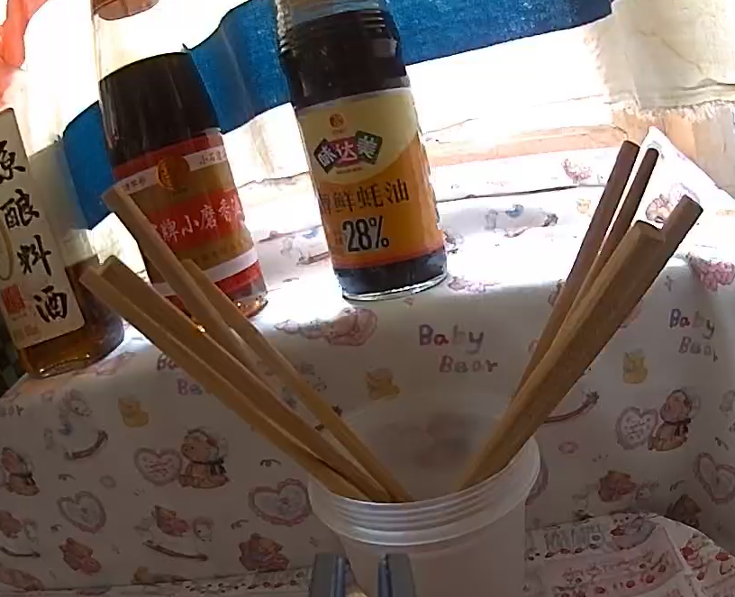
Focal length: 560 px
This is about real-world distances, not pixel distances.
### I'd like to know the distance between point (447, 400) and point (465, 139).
0.207 m

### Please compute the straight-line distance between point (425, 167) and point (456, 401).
0.116 m

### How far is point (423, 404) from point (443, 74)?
0.187 m

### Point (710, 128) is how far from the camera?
0.335 m

